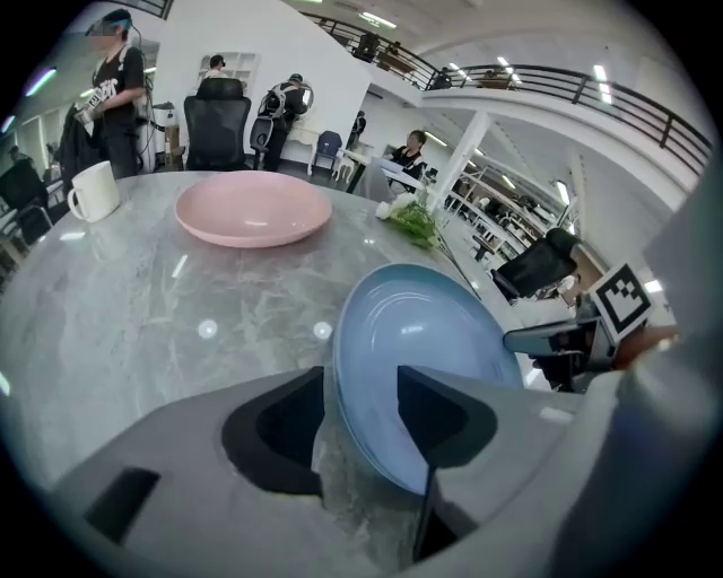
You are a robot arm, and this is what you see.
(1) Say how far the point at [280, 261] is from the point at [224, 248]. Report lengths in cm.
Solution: 7.9
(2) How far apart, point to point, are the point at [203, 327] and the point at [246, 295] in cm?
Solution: 5.4
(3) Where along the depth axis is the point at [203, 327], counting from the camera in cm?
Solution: 12.1
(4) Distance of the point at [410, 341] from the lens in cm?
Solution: 14.6
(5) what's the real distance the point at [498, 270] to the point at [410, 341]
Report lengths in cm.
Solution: 154.5
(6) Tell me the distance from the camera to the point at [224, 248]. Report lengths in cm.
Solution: 18.4
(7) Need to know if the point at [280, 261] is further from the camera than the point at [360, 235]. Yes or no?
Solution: No.
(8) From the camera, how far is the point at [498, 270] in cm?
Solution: 120.4
